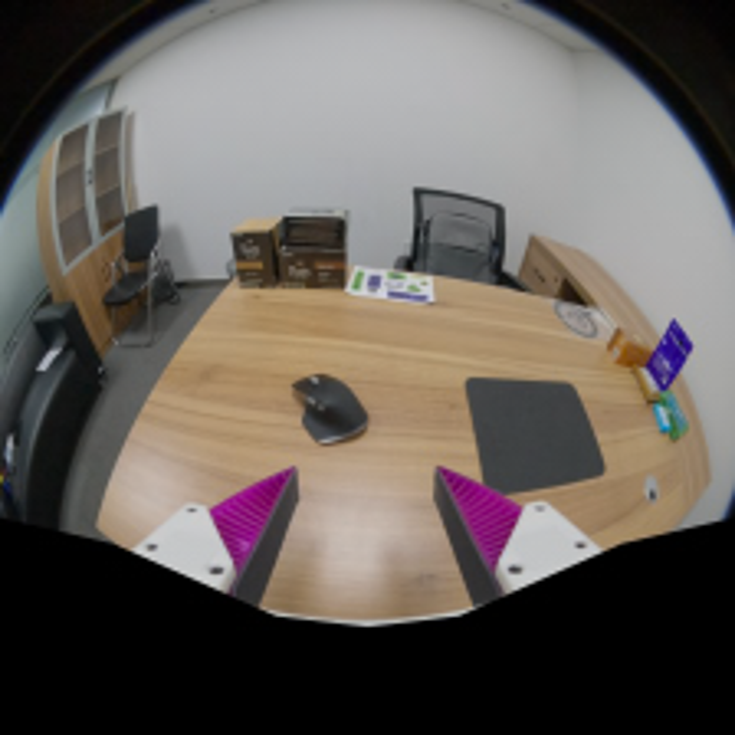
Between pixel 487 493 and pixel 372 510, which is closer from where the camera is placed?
pixel 487 493

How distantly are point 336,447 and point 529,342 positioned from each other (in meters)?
0.462

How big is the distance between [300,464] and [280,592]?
6.59 inches

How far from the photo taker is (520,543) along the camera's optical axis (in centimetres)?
7.4

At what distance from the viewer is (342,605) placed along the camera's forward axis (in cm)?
21.9

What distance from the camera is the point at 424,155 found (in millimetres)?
1293

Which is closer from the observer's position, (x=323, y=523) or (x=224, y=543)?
(x=224, y=543)

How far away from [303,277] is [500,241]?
36.13 inches

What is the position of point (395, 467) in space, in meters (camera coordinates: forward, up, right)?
(0.347, -0.128, 0.035)

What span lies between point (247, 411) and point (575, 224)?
215.2 cm

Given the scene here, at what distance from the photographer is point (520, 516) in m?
0.092

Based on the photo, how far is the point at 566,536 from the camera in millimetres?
69

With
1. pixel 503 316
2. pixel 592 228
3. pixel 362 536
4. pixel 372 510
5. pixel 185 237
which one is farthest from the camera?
pixel 185 237

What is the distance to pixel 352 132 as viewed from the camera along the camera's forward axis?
4.009 feet

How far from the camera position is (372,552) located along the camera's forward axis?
267mm

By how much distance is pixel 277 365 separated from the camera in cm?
45.5

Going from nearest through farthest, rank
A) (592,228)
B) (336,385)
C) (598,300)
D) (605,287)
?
(336,385) → (598,300) → (605,287) → (592,228)

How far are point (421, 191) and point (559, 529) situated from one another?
1.225 meters

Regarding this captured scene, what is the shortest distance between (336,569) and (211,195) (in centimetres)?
211.6

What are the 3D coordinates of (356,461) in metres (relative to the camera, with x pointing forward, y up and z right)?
(0.350, -0.120, -0.015)

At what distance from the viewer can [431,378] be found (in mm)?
459

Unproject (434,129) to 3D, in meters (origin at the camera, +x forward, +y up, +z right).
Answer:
(1.163, 1.340, 0.378)

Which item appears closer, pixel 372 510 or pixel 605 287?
pixel 372 510
